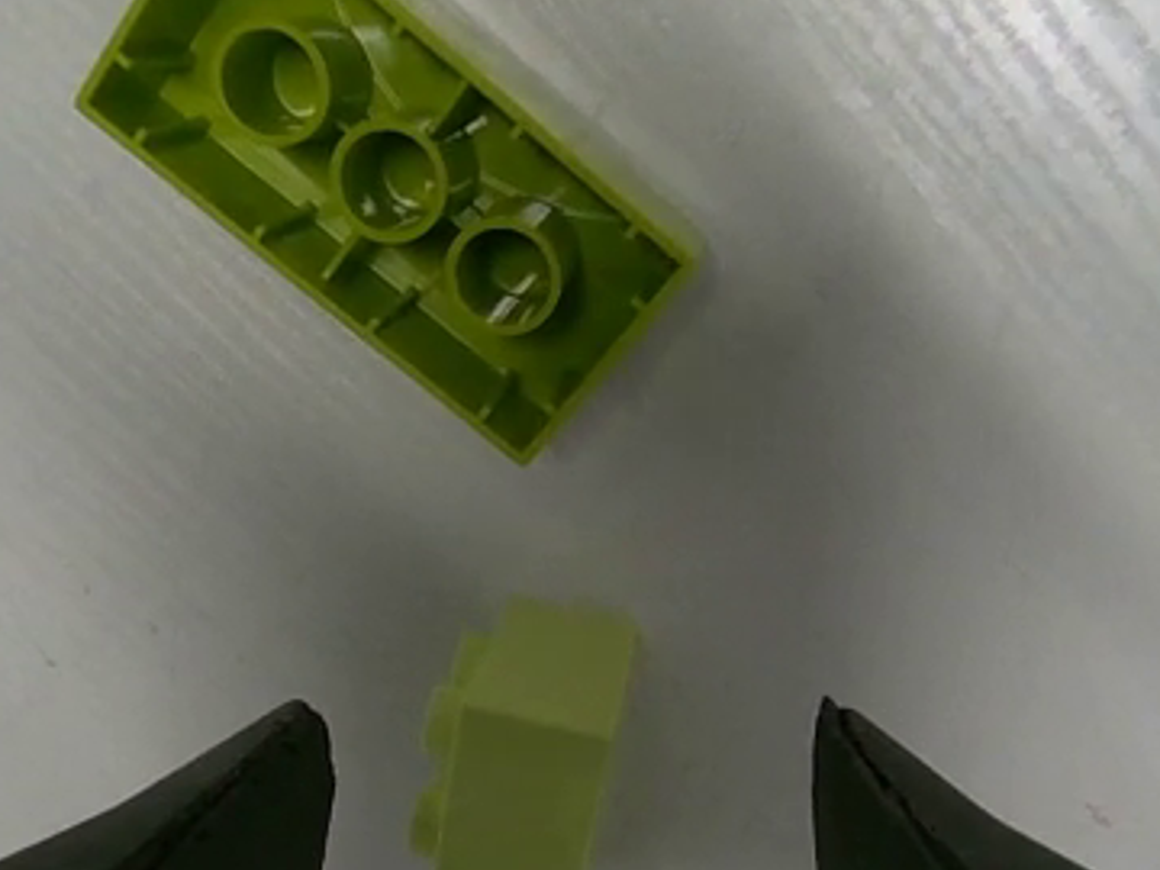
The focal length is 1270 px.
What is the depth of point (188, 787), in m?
0.113
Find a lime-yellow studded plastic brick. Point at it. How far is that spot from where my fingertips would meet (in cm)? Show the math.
Where the fingertips would meet: at (569, 733), depth ≈ 14.9 cm
Lime-yellow studded plastic brick: at (526, 720), depth ≈ 15.3 cm
Ahead = object depth − fingertip depth = 15.3 − 14.9 = 0.4 cm
Right of the fingertips ≈ -0.5 cm
Down from the fingertips ≈ -0.1 cm
Straight-line distance = √(ahead² + right² + down²) = √(0.4² + (-0.5)² + (-0.1)²) = 0.6 cm
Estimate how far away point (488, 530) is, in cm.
17.8
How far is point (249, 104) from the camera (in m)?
0.138
